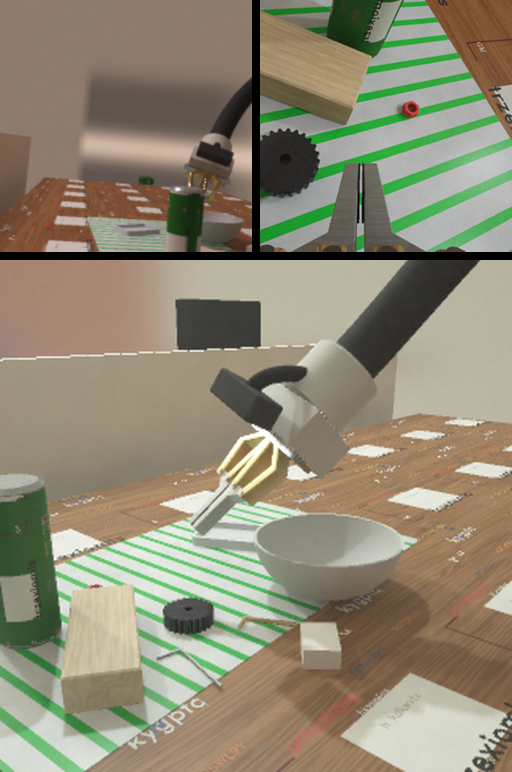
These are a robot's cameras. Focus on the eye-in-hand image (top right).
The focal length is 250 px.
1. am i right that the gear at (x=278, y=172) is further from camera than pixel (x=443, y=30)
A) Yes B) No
B
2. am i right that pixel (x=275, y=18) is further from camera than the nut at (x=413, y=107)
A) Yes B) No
B
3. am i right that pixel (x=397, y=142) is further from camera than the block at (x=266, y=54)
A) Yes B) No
A
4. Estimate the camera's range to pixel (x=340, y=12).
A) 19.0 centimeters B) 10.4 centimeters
A
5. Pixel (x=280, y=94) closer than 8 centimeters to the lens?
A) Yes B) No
B
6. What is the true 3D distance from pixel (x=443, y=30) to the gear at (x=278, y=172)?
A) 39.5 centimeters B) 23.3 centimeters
B
